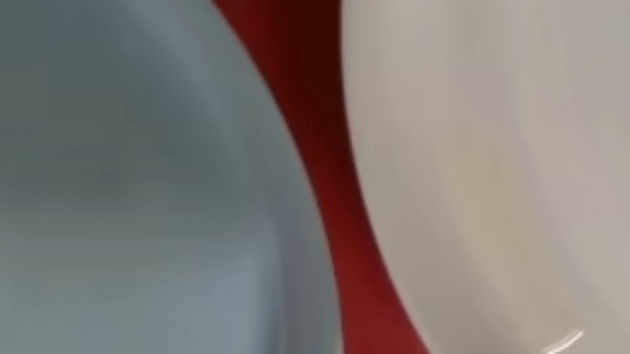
Q: Checking: how far is the spot at (604, 313) from the spot at (330, 78) in inches? Answer in a sentence.
A: The distance of the spot at (604, 313) from the spot at (330, 78) is about 2.5 inches.
Q: What's the depth to the spot at (30, 258) in inches? Answer in a sentence.
A: The spot at (30, 258) lies at roughly 5.8 inches from the camera.
Q: Let me know the depth of the spot at (330, 78). Give it in inches. Answer in a sentence.
A: By my estimate, the spot at (330, 78) is 5.4 inches from the camera.
Q: Can you tell how far the spot at (478, 54) is from the camera in inches? Answer in a sentence.
A: From the viewpoint of this photo, the spot at (478, 54) is 5.0 inches away.
Q: How far is the spot at (599, 294) from where the picture was taken in inches? Answer in a sentence.
A: Relative to the camera, the spot at (599, 294) sits at a depth of 5.3 inches.
Q: How far is the spot at (30, 258) from the spot at (539, 185) in inches? Answer in a sentence.
A: Between the spot at (30, 258) and the spot at (539, 185), the distance is 3.7 inches.
Q: Please report the distance between the lens and the spot at (289, 263). Give it in inches. Answer in a sentence.
A: The distance from the camera to the spot at (289, 263) is 5.4 inches.
Q: Would you say the spot at (604, 313) sits under 8 inches away from the camera? Yes or no?
A: yes
